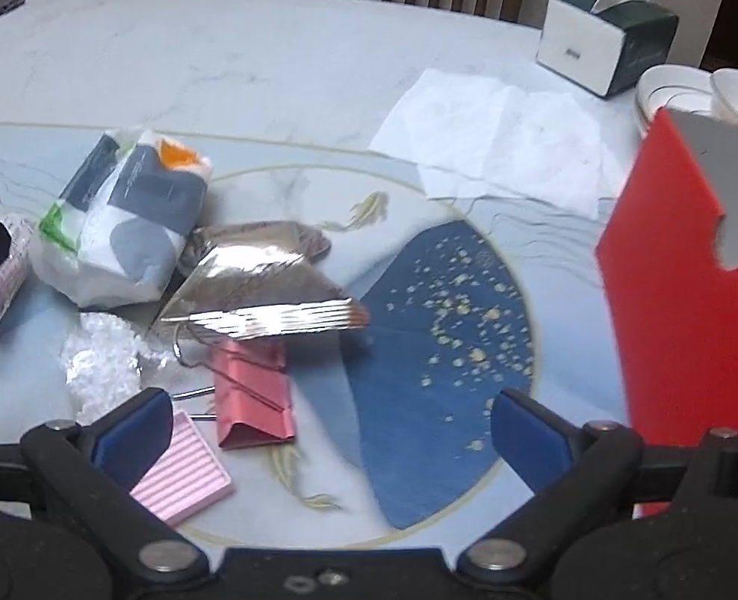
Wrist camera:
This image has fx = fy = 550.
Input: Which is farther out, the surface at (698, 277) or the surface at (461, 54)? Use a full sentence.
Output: Given the surface at (698, 277) and the surface at (461, 54), the farther one from the lens is the surface at (461, 54).
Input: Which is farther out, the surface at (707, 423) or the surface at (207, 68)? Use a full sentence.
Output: Given the surface at (707, 423) and the surface at (207, 68), the farther one from the lens is the surface at (207, 68).
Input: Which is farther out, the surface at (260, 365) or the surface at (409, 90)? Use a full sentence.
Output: Given the surface at (260, 365) and the surface at (409, 90), the farther one from the lens is the surface at (409, 90).
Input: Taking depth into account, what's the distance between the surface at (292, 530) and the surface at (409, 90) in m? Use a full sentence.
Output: The real-world distance between the surface at (292, 530) and the surface at (409, 90) is approximately 0.359 metres.
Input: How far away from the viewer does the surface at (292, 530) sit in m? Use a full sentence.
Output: The surface at (292, 530) has a depth from the camera of 0.215 metres.
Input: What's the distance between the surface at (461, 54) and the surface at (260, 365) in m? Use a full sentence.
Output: In the real scene, the surface at (461, 54) and the surface at (260, 365) are separated by 0.391 metres, point to point.
